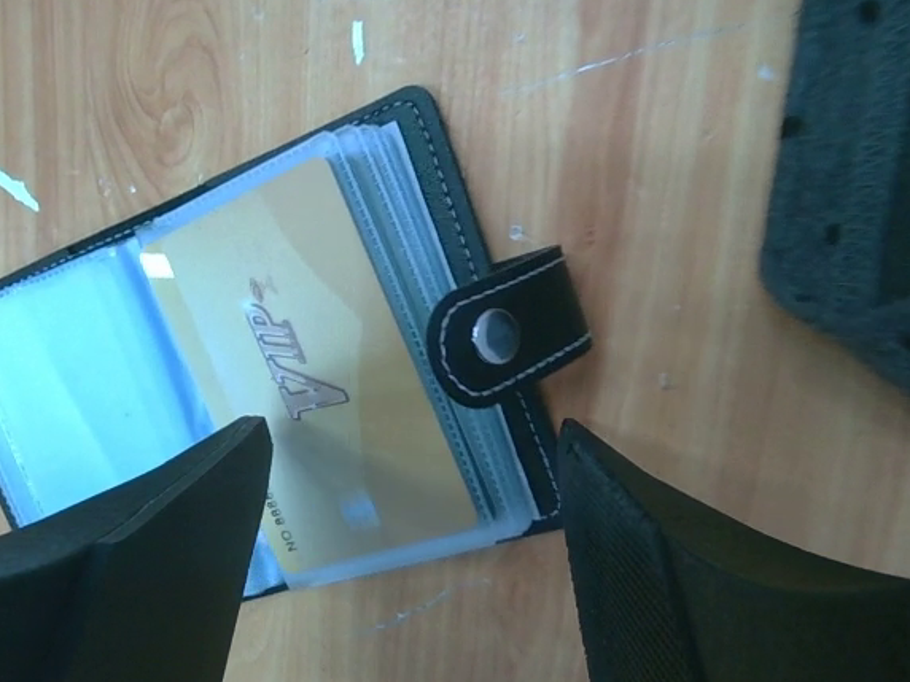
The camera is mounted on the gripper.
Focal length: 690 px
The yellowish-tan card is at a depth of 152 mm.
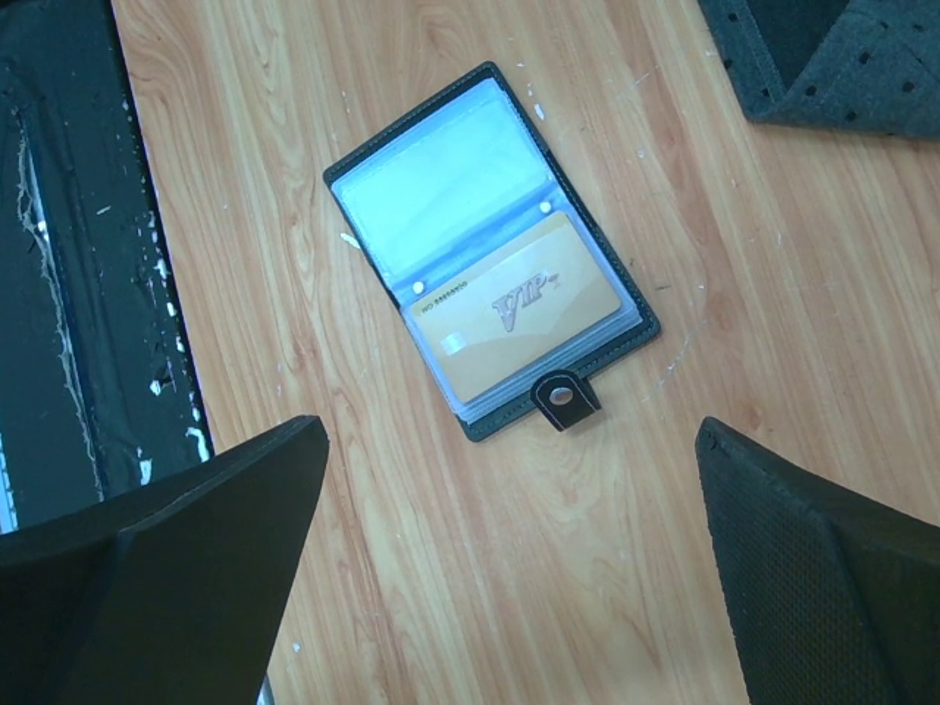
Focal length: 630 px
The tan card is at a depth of 286 mm.
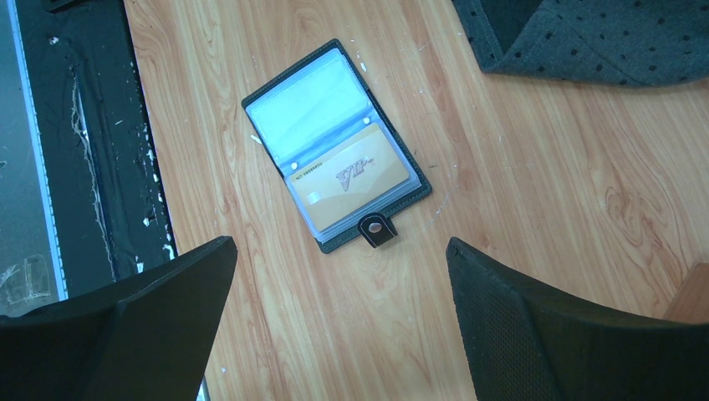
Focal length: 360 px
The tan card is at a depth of 287 mm.
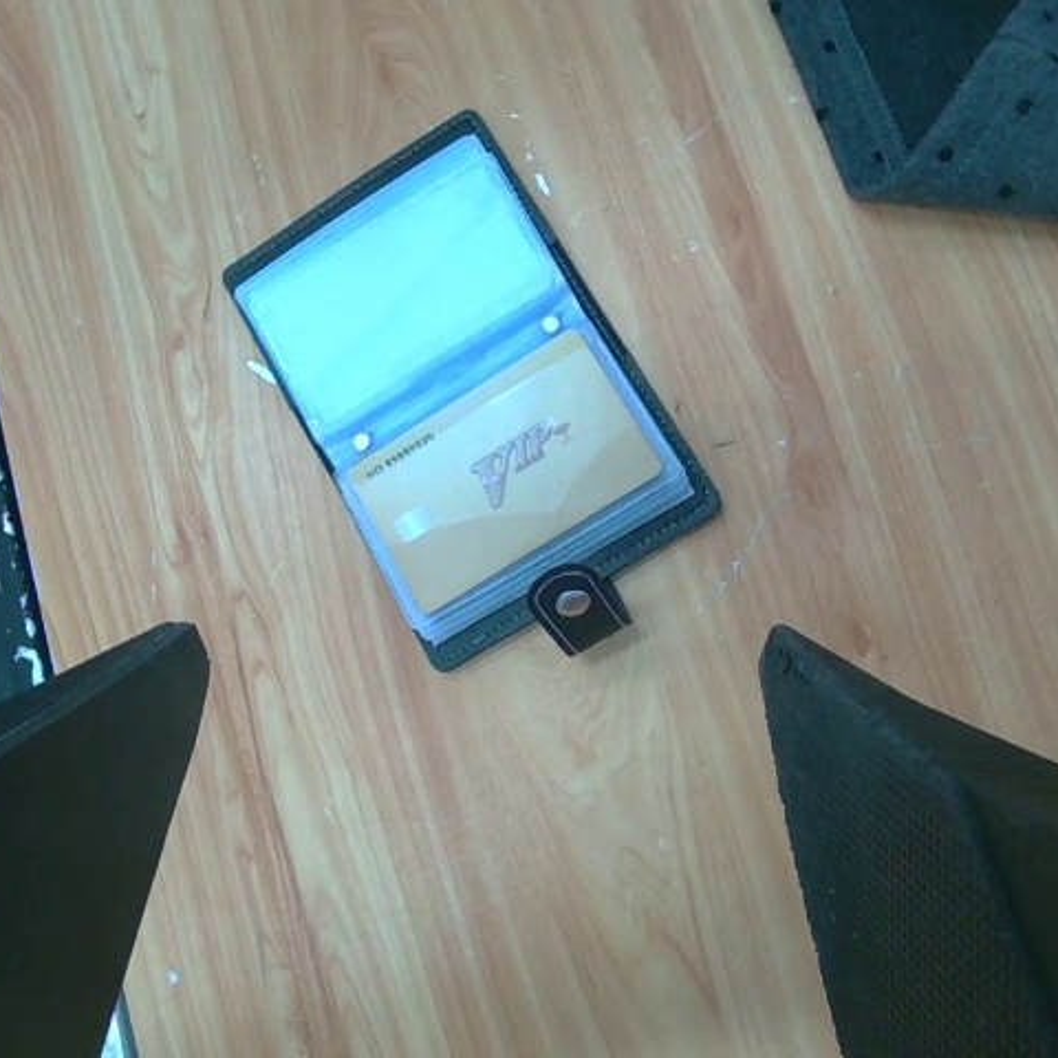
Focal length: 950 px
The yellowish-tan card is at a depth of 289 mm.
